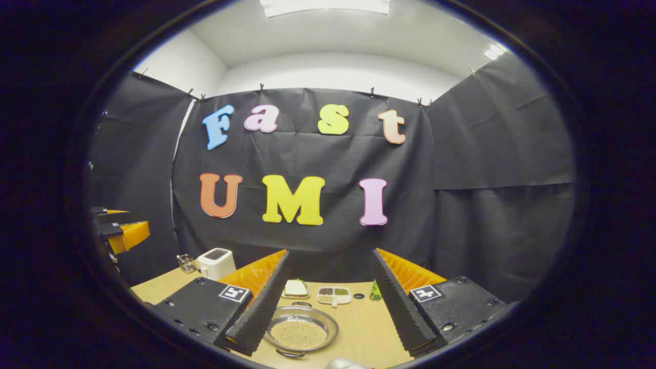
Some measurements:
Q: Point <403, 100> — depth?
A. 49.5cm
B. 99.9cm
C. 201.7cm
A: B. 99.9cm
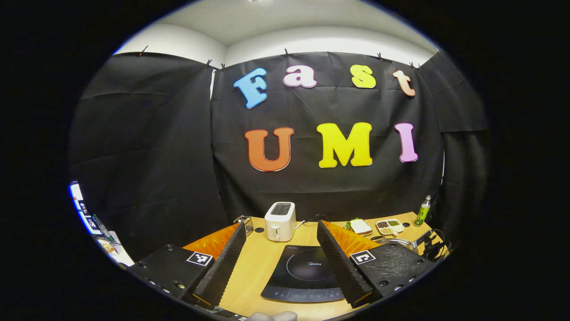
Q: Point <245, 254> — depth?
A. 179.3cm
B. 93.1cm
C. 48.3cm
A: C. 48.3cm
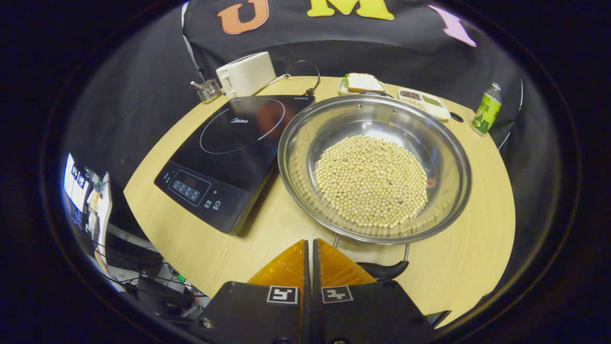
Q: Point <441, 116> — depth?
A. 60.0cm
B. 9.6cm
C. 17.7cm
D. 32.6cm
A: D. 32.6cm
